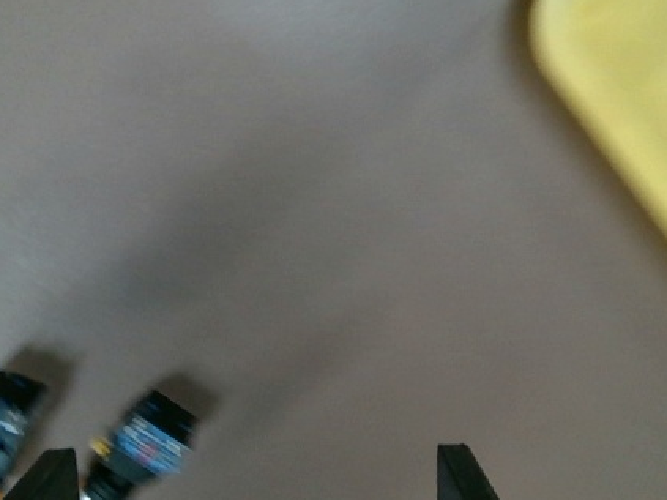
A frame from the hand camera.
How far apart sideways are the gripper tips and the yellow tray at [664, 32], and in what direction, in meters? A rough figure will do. 0.18 m right.
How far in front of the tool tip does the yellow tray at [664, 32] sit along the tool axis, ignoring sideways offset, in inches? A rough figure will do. 5 in.
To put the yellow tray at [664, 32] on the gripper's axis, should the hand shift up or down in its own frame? Up.
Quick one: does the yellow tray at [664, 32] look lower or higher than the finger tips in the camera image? Higher.
